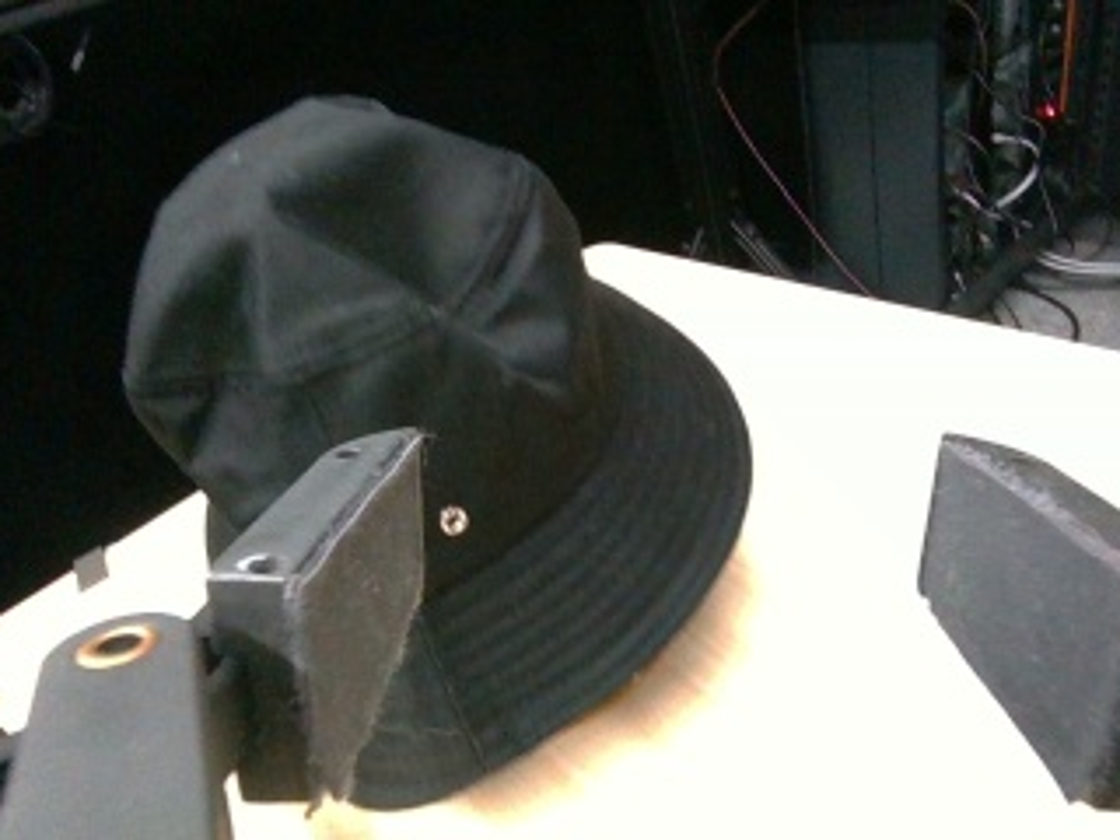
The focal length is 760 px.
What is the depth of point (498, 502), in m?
0.250
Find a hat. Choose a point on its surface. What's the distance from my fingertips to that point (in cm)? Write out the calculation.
Where the fingertips would meet: at (656, 478), depth ≈ 11.2 cm
Hat: at (369, 299), depth ≈ 22.0 cm
Ahead = object depth − fingertip depth = 22.0 − 11.2 = 10.8 cm
Right of the fingertips ≈ -7.4 cm
Down from the fingertips ≈ -4.4 cm
Total distance = √(ahead² + right² + down²) = √(10.8² + (-7.4)² + (-4.4)²) = 13.8 cm
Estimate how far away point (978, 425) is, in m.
0.402
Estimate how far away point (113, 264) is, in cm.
101.3
